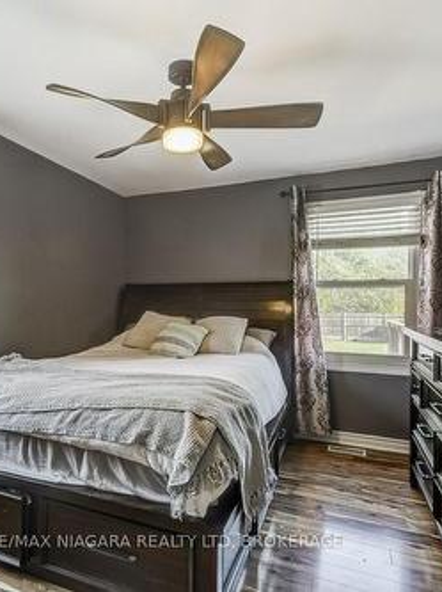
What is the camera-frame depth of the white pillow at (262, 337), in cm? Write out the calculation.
Edge pixels: (247, 328), (273, 342)
Actual span across the line of sight: about 25.3 cm
Span in pixels = sqrt((273 - 247)^2 + (342 - 328)^2) = 30 px
Focal length: about 420 px
Depth = focal length * actual span / span in pixels = 420 * 25.3 / 30 = 354.2 cm
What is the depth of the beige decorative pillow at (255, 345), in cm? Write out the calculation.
Edge pixels: (241, 348), (270, 350)
Actual span across the line of sight: about 23.6 cm
Span in pixels = sqrt((270 - 241)^2 + (350 - 348)^2) = 29 px
Depth = focal length * actual span / span in pixels = 420 * 23.6 / 29 = 341.8 cm
